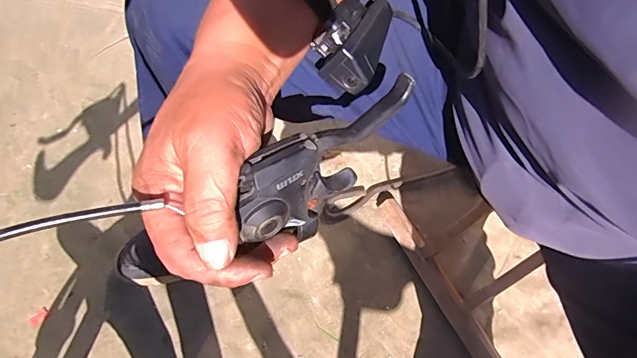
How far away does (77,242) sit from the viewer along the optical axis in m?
0.720

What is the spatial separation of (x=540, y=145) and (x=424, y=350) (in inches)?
19.38

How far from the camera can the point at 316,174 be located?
0.253m

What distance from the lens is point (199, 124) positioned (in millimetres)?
206

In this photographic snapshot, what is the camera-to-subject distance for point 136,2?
34.5cm

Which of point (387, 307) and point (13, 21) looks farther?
point (13, 21)

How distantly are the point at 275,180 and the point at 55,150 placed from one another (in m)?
0.748

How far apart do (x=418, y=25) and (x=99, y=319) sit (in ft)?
2.014

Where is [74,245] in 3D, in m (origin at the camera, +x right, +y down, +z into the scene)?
(-0.392, 0.106, 0.717)

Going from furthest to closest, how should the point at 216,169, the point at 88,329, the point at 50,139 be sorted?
1. the point at 50,139
2. the point at 88,329
3. the point at 216,169

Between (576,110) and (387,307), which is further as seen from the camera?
(387,307)

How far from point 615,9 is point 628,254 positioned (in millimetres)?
192

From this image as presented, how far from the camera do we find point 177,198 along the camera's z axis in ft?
0.732

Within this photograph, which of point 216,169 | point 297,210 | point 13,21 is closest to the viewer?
point 216,169

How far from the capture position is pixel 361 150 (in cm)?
81.9

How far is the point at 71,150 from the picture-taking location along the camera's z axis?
0.813m

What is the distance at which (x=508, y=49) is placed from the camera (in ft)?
0.757

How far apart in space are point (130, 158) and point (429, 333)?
601 millimetres

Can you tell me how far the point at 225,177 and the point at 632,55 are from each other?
173 mm

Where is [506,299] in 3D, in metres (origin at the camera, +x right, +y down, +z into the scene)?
(0.304, 0.195, 0.703)

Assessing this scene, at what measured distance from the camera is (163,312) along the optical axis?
0.668 metres

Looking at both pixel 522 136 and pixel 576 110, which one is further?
pixel 522 136

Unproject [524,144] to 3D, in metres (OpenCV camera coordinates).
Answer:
(0.128, -0.022, 0.268)
